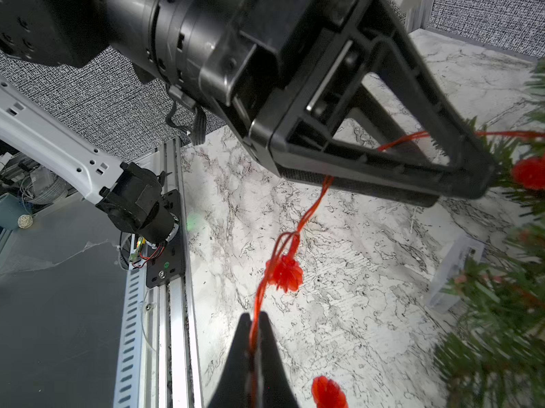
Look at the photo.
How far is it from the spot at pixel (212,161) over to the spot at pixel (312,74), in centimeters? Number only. 50.4
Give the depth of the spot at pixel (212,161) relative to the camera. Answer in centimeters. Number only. 56.0
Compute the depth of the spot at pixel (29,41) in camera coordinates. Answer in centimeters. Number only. 11.7
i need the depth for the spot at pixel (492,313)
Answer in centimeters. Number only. 12.2
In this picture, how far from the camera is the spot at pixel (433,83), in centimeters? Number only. 9.6
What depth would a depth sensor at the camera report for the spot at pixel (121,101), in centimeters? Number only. 54.8
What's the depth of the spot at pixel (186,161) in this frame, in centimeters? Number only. 59.0
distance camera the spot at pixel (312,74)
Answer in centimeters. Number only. 8.7
